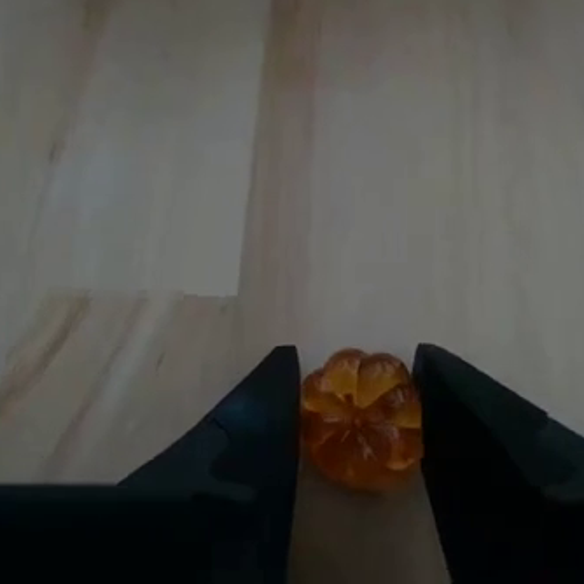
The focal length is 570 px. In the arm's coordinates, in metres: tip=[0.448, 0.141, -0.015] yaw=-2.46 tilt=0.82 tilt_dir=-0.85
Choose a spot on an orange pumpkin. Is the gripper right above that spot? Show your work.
Orange pumpkin: pixel (359, 420)
Going straight down, the gripper lands at: (349, 368)
Error right in the image ≈ 0.000 m
Error up in the image ≈ -0.013 m
Image right, in the arm's axes = (cos(yaw), sin(yaw)) = (cos(-2.46), sin(-2.46)) = (-0.777, -0.630)
Image up, in the arm's axes = (-sin(yaw), cos(yaw)) = (0.630, -0.777)
Move = error right · image right + error up · image up = 0.000 · (-0.777, -0.630) + (-0.013) · (0.630, -0.777) = (-0.008, 0.010) m
Target = tip + move = (0.448, 0.141) + (-0.008, 0.010) = (0.440, 0.151) m
Distance to move = √((-0.008)² + 0.010²) = 0.013 m
Lined up (within 0.02 m)? 0.013 < 0.02, so yes
